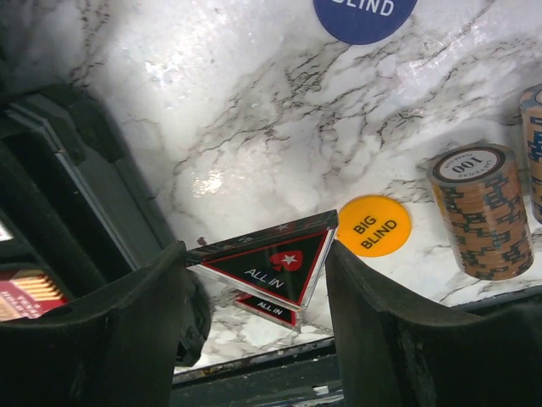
(1) I want to know how far point x=54, y=148 is from the camera.
a: 6.4 inches b: 3.9 inches
Solution: a
(2) From the camera, how far is point x=467, y=219?
a: 6.5 inches b: 4.1 inches
Solution: a
(3) Length of the straight line joining point x=263, y=40 and point x=425, y=272?
a: 7.4 inches b: 15.3 inches
Solution: a
(4) how far away is point x=425, y=272 from the camera in this shot
a: 2.4 inches b: 3.8 inches c: 5.9 inches d: 9.4 inches
Solution: d
(5) depth check: point x=454, y=205 vs point x=239, y=229, which is farther
a: point x=454, y=205 b: point x=239, y=229
Solution: b
(6) Need depth of point x=263, y=40 from the camera.
a: 6.6 inches b: 11.0 inches c: 30.7 inches d: 18.4 inches
Solution: a
(7) what depth is point x=330, y=326 at
a: 3.5 inches b: 1.7 inches c: 6.9 inches
Solution: a
